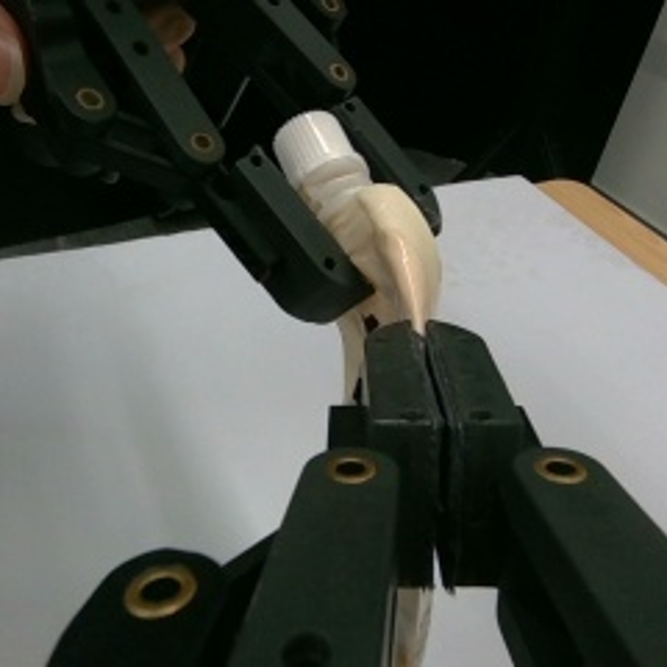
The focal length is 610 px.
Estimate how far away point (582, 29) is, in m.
1.28
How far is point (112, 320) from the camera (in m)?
0.39
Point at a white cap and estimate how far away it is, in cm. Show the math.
Position in the image: (312, 143)
Edges: (278, 155), (348, 139)
Apparent size = √((348 − 278)² + (155 − 139)²) = 72 px
True size ≈ 1.7 cm
Distance from the camera = focal length × true size ÷ apparent size = 610 × 1.7 ÷ 72 = 14.4 cm
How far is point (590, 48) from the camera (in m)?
1.31
